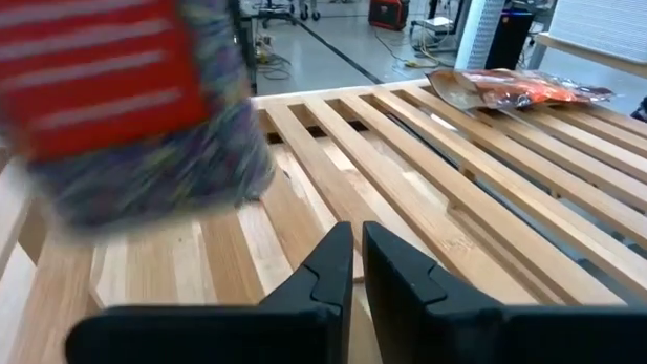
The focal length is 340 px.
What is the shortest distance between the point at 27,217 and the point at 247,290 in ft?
0.335

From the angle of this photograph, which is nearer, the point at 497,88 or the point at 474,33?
the point at 497,88

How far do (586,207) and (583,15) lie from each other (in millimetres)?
941

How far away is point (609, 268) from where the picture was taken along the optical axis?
0.122m

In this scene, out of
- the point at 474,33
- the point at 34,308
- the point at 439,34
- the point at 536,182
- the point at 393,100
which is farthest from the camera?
the point at 439,34

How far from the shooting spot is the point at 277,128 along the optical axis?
205 mm

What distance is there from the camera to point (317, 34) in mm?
3931

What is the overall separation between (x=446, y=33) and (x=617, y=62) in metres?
3.348

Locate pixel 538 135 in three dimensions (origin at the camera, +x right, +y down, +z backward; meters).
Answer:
(0.131, -0.028, -0.204)

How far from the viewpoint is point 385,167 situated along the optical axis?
17.4 cm

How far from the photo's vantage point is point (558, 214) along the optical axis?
0.144m

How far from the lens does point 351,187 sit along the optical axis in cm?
16.1

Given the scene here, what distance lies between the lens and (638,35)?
735mm

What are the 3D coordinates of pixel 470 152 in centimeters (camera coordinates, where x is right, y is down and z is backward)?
(8.2, -1.6, -18.7)

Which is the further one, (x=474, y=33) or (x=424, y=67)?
(x=424, y=67)

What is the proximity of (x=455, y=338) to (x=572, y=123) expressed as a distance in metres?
0.239

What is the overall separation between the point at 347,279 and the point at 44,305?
0.099 meters

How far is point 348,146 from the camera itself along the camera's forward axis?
0.624ft

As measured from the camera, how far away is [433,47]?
3660 mm

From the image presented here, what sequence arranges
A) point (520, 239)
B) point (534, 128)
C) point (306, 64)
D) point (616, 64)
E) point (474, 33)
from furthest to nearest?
point (306, 64)
point (474, 33)
point (616, 64)
point (534, 128)
point (520, 239)

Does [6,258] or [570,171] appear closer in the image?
[6,258]

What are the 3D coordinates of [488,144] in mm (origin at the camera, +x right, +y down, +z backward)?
(97, -22, -198)

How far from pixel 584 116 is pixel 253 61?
2.424 metres
